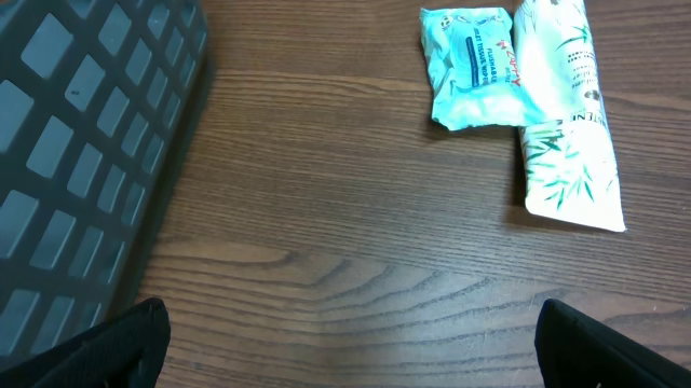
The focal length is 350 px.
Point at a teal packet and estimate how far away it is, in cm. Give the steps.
Pixel: (481, 97)
Edges: (428, 73), (516, 61)
Span in pixels = √((516 − 428)² + (73 − 61)²) = 89 px
Physical span ≈ 6.6 cm
Distance from the camera = focal length × physical span / span in pixels = 350 × 6.6 / 89 = 26.0 cm
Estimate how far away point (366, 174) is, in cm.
26.9
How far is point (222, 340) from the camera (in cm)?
23.0
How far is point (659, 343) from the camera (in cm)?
20.5
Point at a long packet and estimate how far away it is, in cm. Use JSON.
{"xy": [572, 195], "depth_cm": 22.5}
